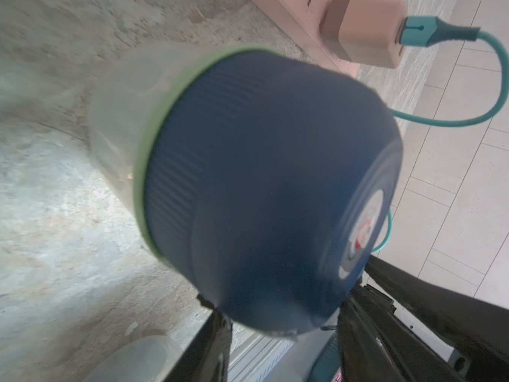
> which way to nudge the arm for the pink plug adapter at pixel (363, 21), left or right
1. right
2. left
1. right
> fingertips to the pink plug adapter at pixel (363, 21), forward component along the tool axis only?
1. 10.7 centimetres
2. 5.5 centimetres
1. 10.7 centimetres
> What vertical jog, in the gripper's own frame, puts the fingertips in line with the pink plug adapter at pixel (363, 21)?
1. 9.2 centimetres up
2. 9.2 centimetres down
1. 9.2 centimetres up
